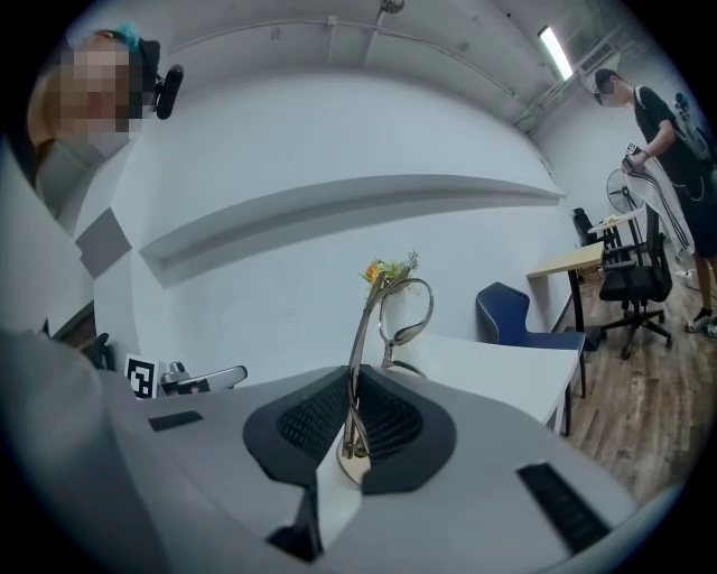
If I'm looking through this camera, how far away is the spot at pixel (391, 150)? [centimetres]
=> ~76.2 centimetres.
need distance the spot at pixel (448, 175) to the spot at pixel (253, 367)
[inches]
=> ~55.1 inches.
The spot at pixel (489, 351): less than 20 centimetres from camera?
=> No.
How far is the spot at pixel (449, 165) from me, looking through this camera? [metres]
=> ~0.853 metres.
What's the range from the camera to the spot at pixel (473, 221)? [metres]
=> ~1.030 metres.
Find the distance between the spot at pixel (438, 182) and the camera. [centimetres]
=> ~88.6 centimetres.
